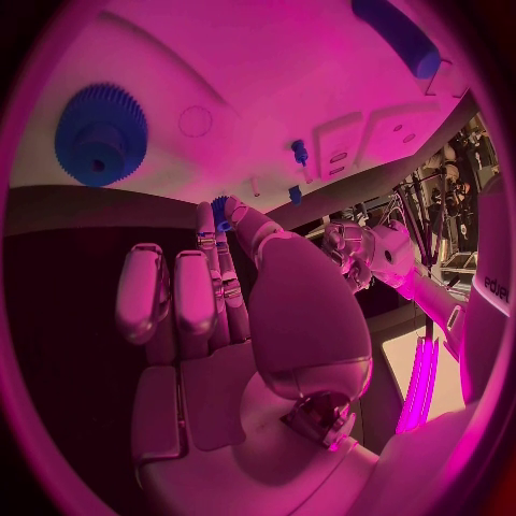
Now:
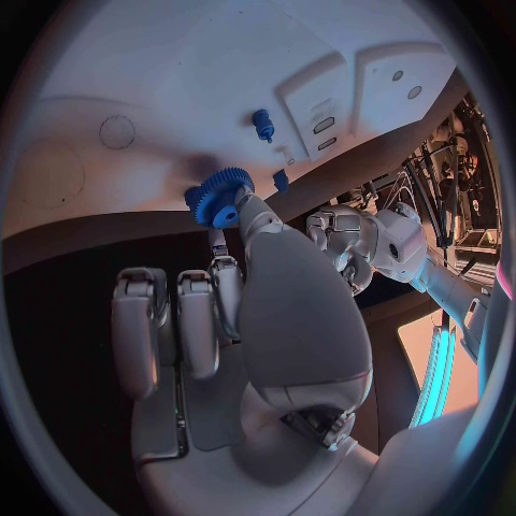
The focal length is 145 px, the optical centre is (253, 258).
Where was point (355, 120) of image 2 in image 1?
[360, 155]
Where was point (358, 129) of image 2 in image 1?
[361, 162]
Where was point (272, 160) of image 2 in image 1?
[293, 178]
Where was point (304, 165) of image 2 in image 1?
[316, 184]
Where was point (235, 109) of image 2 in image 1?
[285, 136]
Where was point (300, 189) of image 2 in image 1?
[304, 204]
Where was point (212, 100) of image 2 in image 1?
[274, 126]
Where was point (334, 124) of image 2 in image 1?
[346, 157]
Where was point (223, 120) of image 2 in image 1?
[274, 142]
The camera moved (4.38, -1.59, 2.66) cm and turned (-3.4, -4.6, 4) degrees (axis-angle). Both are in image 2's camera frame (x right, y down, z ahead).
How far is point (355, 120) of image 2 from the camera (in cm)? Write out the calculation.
In image 1: (360, 155)
Lens distortion: too large to triangulate
Estimated depth ~ 10.7 cm
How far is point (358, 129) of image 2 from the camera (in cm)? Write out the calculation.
In image 1: (361, 162)
Lens distortion: too large to triangulate
Estimated depth ~ 11.9 cm
